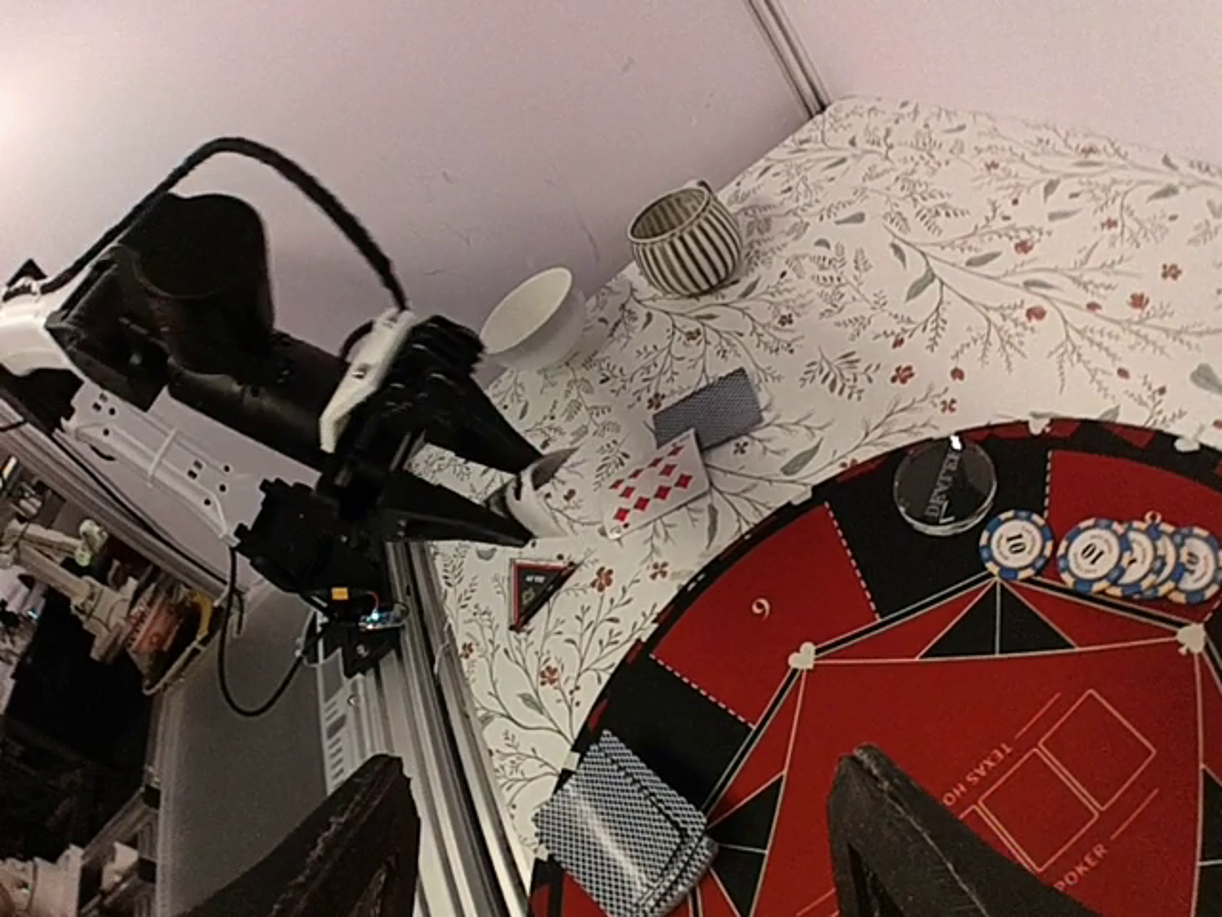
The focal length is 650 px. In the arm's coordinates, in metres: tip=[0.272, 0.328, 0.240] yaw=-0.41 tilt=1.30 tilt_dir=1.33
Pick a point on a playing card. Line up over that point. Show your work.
Playing card: pixel (673, 476)
Spot straight below the gripper: (896, 882)
Offset right in the picture: about -0.086 m
Offset up in the picture: about 0.292 m
Picture right, in the arm's axes = (cos(yaw), sin(yaw)) = (cos(-0.41), sin(-0.41)) = (0.917, -0.399)
Picture up, in the arm's axes = (-sin(yaw), cos(yaw)) = (0.399, 0.917)
Move = offset right * picture right + offset up * picture up = -0.086 * (0.917, -0.399) + 0.292 * (0.399, 0.917) = (0.038, 0.302) m
Goal = tip + move = (0.272, 0.328) + (0.038, 0.302) = (0.310, 0.630) m
Length of the move = sqrt(0.038^2 + 0.302^2) = 0.304 m
Lined up before moving (within 0.02 m)? 0.304 >= 0.02, so no
